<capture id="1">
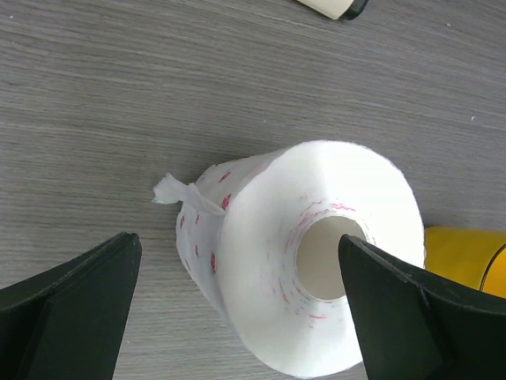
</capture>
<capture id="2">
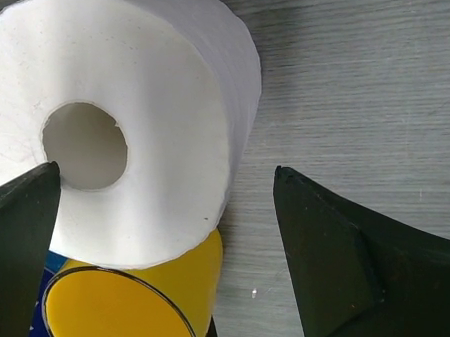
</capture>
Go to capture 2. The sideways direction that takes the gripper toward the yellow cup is left.
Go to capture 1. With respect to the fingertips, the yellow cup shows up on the right side of the frame.
